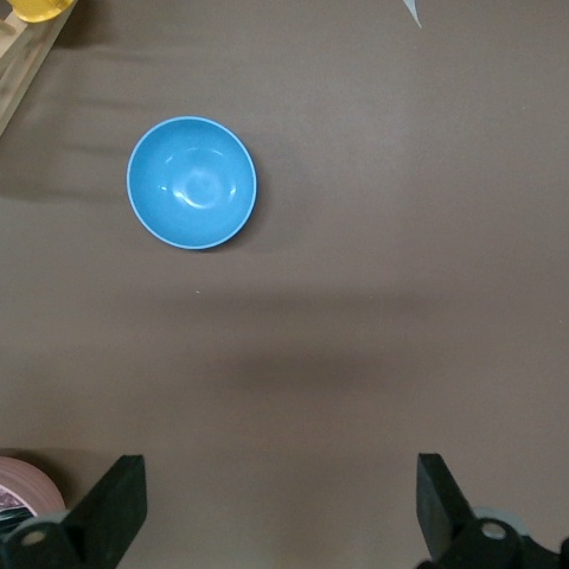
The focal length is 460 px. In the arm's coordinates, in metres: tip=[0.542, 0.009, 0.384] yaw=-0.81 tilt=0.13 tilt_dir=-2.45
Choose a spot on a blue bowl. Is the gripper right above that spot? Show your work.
Blue bowl: at (191, 172)
Going straight down, the gripper lands at: (306, 269)
Offset right in the picture ≈ -0.127 m
Offset up in the picture ≈ 0.114 m
Picture right, in the arm's axes = (cos(yaw), sin(yaw)) = (cos(-0.81), sin(-0.81)) = (0.689, -0.724)
Picture up, in the arm's axes = (-sin(yaw), cos(yaw)) = (0.724, 0.689)
Move = offset right × picture right + offset up × picture up = -0.127 × (0.689, -0.724) + 0.114 × (0.724, 0.689) = (-0.005, 0.170) m
Goal = tip + move = (0.542, 0.009) + (-0.005, 0.170) = (0.537, 0.179) m
Distance to move = √((-0.005)² + 0.170²) = 0.170 m
Lined up (within 0.02 m)? 0.170 ≥ 0.02, so no
